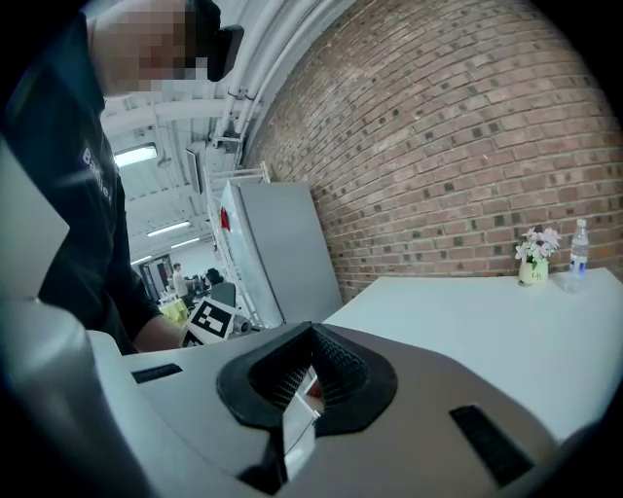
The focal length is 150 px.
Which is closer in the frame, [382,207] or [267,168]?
[382,207]

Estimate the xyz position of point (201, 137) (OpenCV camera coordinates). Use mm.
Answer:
(-1552, -1532, 1442)

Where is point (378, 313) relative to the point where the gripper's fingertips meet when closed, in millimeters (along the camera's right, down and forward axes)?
(263, 206, 429)

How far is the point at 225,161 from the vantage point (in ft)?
5.779

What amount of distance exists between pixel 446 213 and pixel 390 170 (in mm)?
328

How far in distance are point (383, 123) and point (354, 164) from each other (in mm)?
271

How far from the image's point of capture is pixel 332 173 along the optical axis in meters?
0.899

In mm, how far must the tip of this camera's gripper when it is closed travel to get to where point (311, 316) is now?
916

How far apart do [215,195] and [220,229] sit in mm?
411

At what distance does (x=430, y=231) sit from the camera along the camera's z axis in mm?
578

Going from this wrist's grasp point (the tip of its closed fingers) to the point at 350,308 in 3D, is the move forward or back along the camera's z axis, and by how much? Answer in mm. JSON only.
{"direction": "forward", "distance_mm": 526}

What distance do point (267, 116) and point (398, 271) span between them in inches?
74.32

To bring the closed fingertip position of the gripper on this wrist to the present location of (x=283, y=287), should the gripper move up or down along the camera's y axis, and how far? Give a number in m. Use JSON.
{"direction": "down", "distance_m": 0.169}

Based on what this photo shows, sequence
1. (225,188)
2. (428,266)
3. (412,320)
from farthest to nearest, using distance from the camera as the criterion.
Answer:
(225,188), (428,266), (412,320)

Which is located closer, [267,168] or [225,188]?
[225,188]

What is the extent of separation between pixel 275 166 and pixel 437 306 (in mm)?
1627

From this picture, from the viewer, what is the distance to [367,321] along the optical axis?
515 mm

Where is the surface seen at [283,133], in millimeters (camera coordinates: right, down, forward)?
(-273, -1042, 1123)

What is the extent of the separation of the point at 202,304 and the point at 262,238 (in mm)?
614

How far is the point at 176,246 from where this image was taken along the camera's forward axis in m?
3.092

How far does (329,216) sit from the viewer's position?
103.5 centimetres

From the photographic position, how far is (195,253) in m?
3.399

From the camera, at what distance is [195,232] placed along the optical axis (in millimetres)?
3384

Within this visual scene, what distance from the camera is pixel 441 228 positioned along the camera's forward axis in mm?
537

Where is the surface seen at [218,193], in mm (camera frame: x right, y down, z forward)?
(-911, -534, 1220)

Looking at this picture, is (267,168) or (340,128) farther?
(267,168)

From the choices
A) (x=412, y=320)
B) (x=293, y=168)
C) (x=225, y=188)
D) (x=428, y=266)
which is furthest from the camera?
(x=293, y=168)
